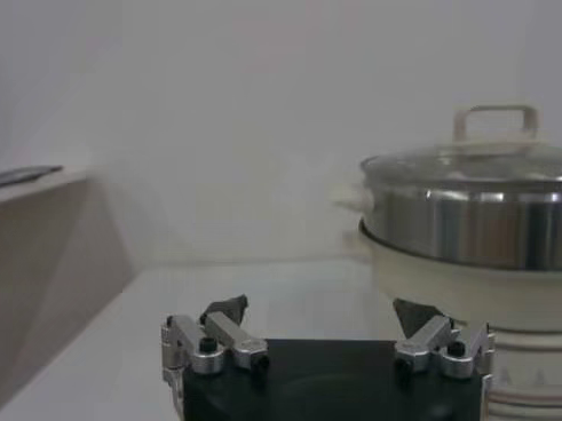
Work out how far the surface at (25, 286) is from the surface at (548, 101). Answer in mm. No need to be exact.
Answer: 1055 mm.
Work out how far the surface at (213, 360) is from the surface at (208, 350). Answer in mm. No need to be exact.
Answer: 6 mm.
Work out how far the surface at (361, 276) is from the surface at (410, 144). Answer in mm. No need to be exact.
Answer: 261 mm.
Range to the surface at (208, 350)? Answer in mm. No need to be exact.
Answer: 152 mm.
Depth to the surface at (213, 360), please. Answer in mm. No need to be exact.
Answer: 146 mm.
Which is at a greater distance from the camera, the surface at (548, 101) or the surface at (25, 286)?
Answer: The surface at (25, 286).
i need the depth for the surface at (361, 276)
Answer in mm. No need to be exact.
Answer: 627 mm.
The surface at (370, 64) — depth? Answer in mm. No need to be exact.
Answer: 655 mm.
